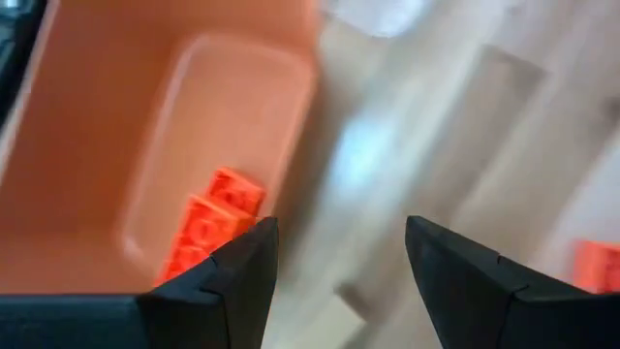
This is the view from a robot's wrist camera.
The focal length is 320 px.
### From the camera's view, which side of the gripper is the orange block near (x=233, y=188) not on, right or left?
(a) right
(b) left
a

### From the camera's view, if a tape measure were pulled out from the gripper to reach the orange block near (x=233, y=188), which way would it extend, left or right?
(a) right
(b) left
b

